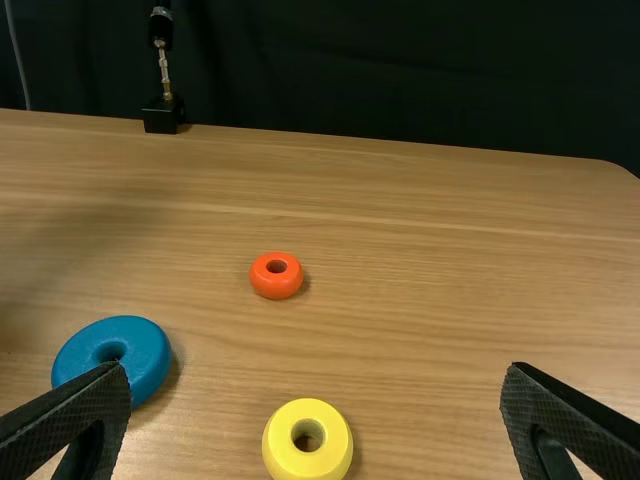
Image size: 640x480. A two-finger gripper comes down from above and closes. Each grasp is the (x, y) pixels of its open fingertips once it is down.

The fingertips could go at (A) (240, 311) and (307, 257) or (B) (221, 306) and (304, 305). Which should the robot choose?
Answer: A

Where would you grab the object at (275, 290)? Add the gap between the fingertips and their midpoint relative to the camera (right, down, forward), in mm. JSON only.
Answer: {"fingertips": [[237, 281], [314, 283]], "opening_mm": 64, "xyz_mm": [-31, 34, 324]}

